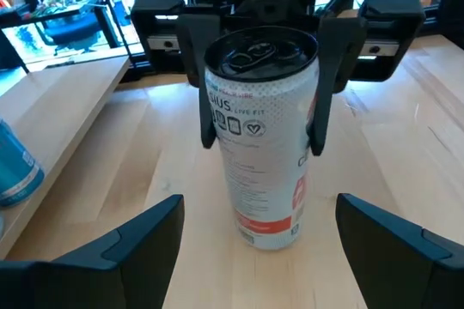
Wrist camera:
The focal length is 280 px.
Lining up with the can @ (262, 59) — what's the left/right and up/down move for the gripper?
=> right 5mm; up 54mm
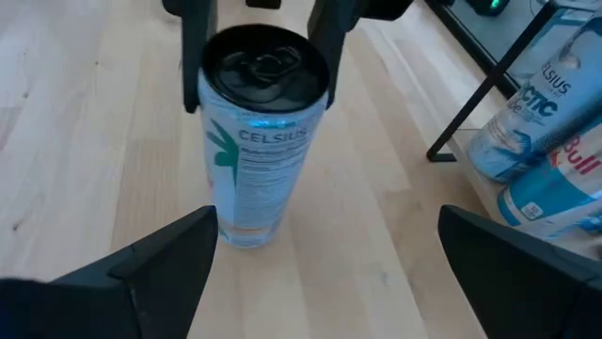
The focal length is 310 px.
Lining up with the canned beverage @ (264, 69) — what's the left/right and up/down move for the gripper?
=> left 25mm; up 50mm
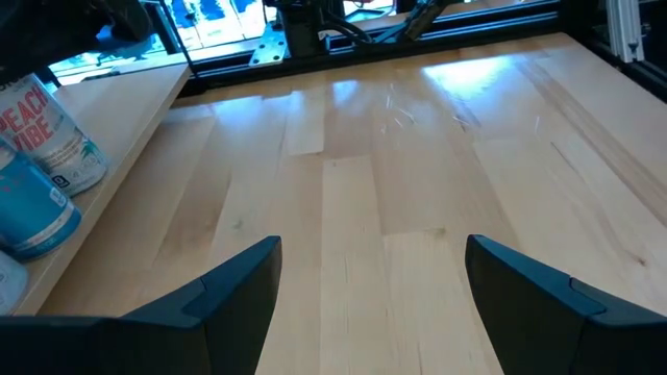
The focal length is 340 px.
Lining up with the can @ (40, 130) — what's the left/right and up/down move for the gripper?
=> left 216mm; up 16mm
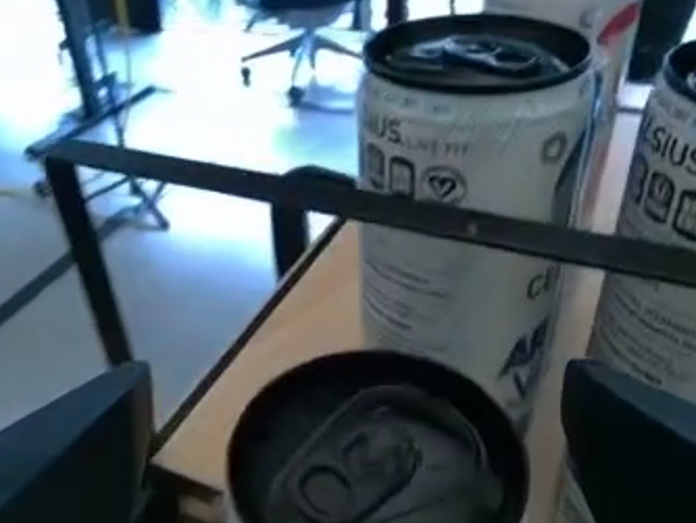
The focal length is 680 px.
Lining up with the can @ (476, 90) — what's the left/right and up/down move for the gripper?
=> right 30mm; up 43mm
